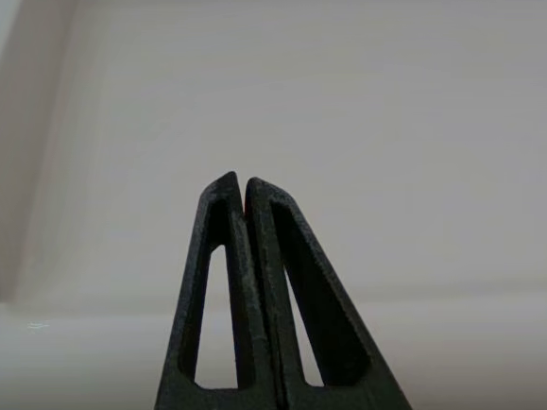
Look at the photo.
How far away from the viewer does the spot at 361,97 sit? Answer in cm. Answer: 30.8 cm
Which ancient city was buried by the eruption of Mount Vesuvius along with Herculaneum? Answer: Pompeii
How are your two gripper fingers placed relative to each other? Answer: The two fingers are right next to each other, side by side.
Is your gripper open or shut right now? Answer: Shut
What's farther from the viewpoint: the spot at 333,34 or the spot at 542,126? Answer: The spot at 333,34
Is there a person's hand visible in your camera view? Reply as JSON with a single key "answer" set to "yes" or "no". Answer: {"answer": "no"}
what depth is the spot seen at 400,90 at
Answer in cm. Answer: 31.6 cm
